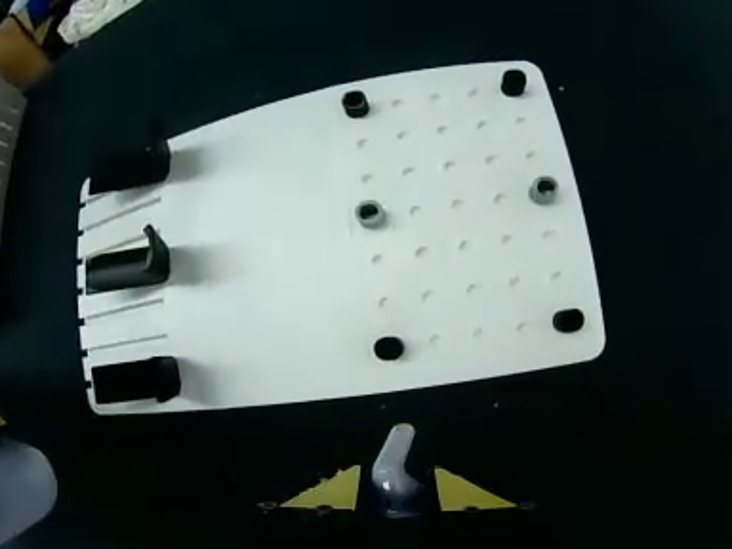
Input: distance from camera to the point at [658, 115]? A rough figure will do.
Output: about 17 cm
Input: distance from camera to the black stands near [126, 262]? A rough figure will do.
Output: about 18 cm
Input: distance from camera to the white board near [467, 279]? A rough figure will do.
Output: about 18 cm
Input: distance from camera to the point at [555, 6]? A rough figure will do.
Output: about 19 cm
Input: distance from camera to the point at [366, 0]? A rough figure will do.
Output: about 22 cm
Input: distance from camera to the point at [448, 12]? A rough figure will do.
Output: about 21 cm
